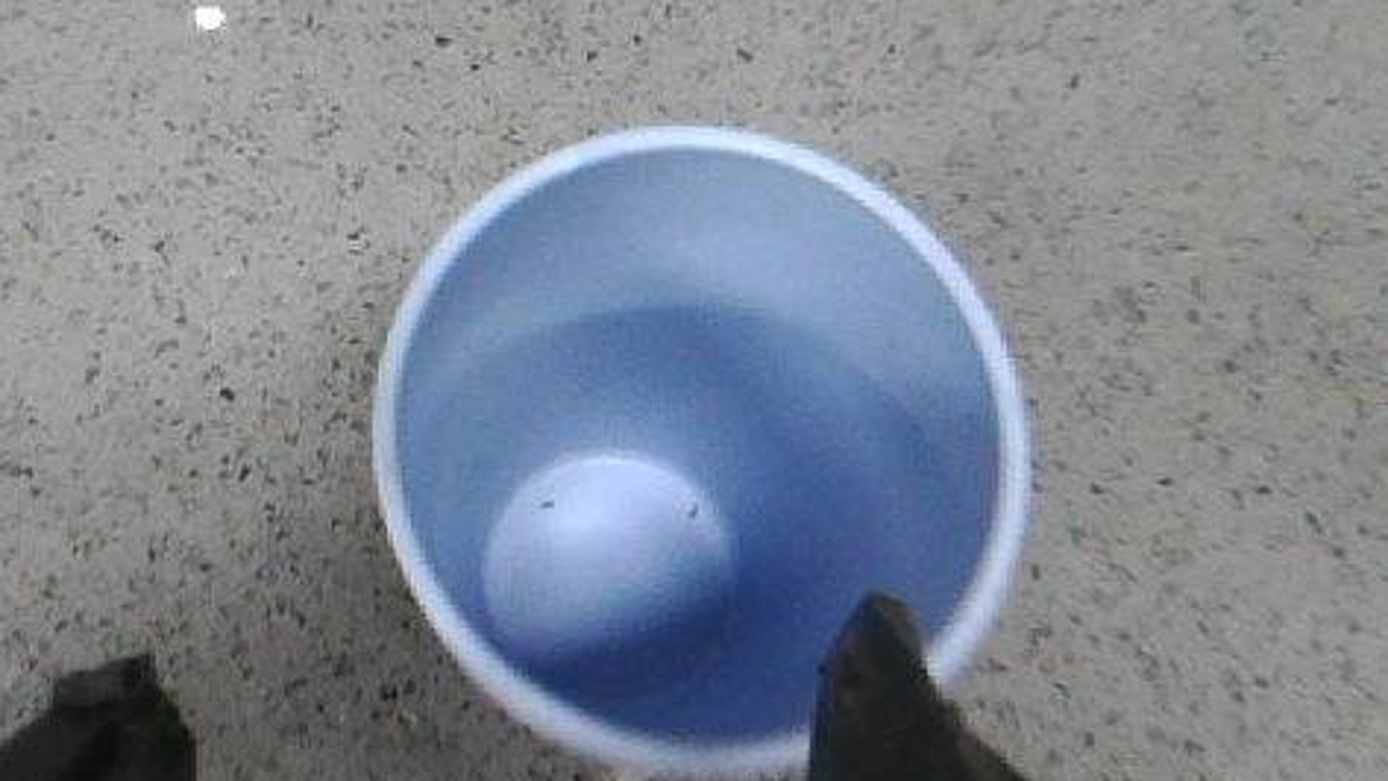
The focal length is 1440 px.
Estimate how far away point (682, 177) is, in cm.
18.7
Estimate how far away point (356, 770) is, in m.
0.261
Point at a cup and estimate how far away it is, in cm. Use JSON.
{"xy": [696, 394], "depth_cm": 24.6}
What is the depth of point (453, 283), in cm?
17.9
